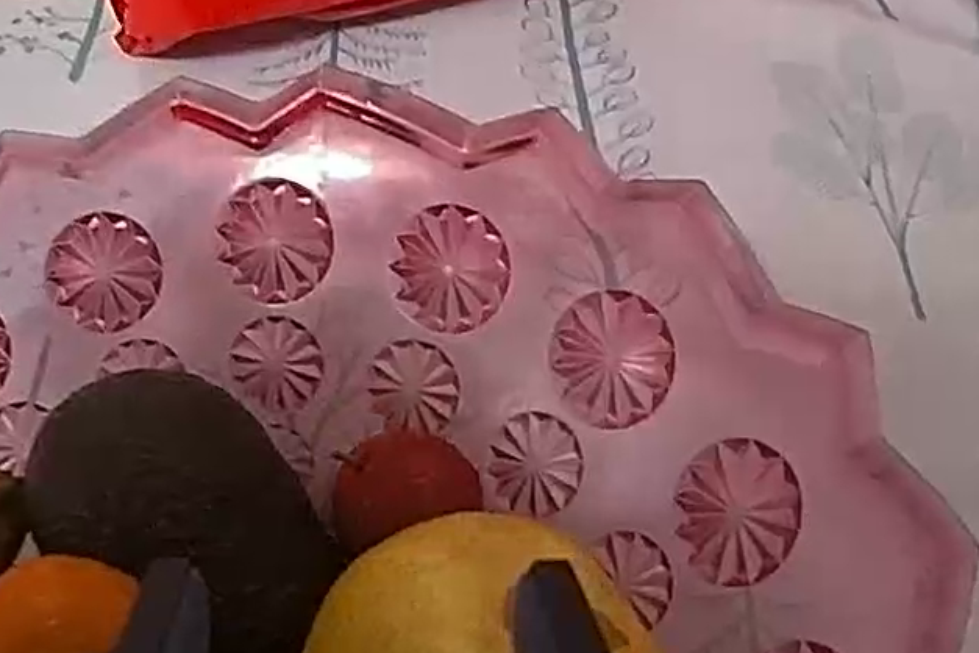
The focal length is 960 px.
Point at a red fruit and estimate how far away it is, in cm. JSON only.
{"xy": [402, 477], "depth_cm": 19.4}
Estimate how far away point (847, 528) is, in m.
0.156
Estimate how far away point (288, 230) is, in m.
0.227
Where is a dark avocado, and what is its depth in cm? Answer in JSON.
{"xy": [150, 463], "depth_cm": 18.4}
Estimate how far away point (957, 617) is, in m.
0.133
